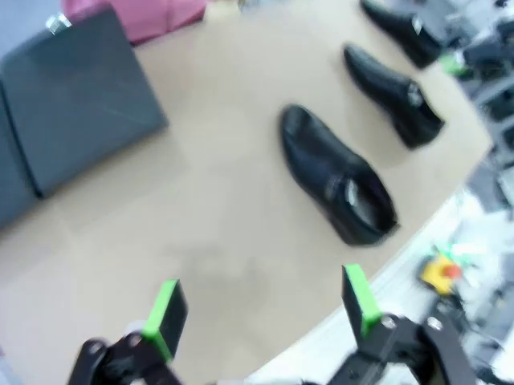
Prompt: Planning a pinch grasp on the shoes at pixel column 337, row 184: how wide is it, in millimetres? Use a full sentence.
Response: The breadth of the shoes at pixel column 337, row 184 is about 94 millimetres.

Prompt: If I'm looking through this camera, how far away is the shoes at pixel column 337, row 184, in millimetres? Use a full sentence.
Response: From the viewpoint of this photo, the shoes at pixel column 337, row 184 is 405 millimetres away.

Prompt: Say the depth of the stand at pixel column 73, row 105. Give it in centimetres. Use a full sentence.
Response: The z-distance from the camera to the stand at pixel column 73, row 105 is 34.3 centimetres.

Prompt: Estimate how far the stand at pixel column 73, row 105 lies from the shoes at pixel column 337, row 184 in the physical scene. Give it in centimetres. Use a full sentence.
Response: In the real scene, the shoes at pixel column 337, row 184 and the stand at pixel column 73, row 105 are separated by 39.7 centimetres, point to point.

